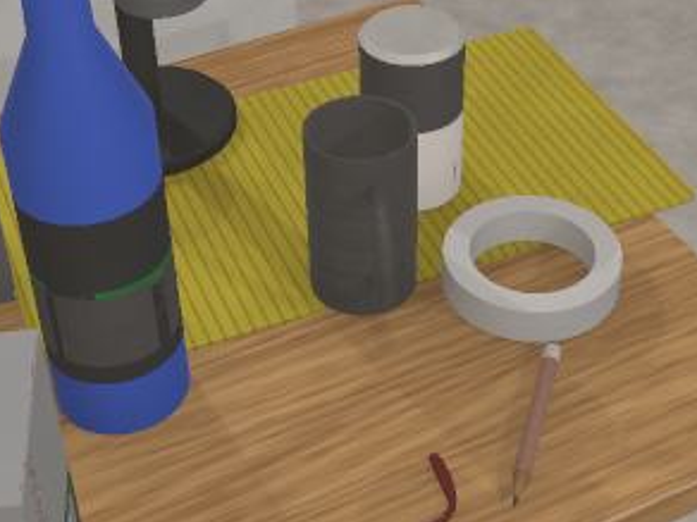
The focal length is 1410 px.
range to pixel (469, 3) (centimeters) = 275.7
distance from camera to pixel (423, 449) (centimeters) = 77.0
distance from pixel (469, 3) to pixel (161, 415) (centimeters) = 208.9
pixel (364, 32) camera distance (centimeters) = 85.9
